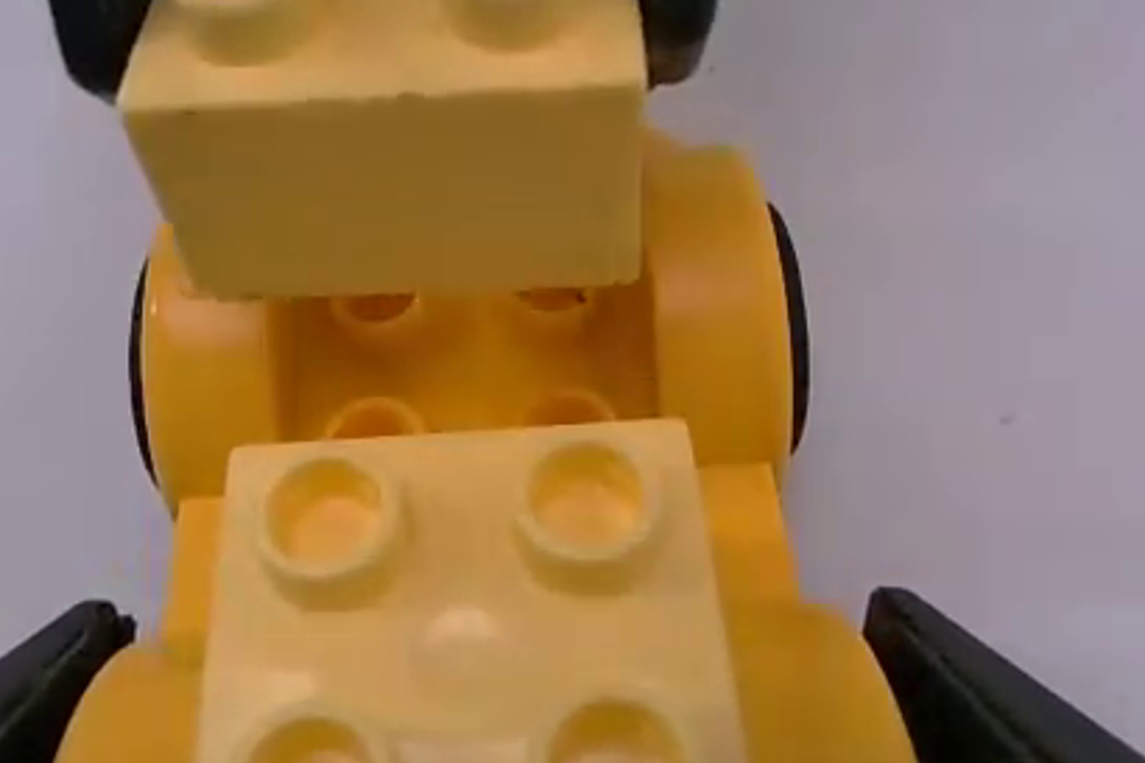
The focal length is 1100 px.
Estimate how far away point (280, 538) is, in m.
0.072
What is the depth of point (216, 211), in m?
0.073
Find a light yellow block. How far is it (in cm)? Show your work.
Pixel: (470, 708)
Opposite edges: (208, 669), (730, 669)
Size in pixels = 730 − 208 = 522 px
Physical size ≈ 3.2 cm
Depth = focal length × physical size ÷ size in pixels = 1100 × 3.2 ÷ 522 = 6.7 cm
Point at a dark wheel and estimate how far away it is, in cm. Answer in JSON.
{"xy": [786, 247], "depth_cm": 10.4}
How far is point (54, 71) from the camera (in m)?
0.166
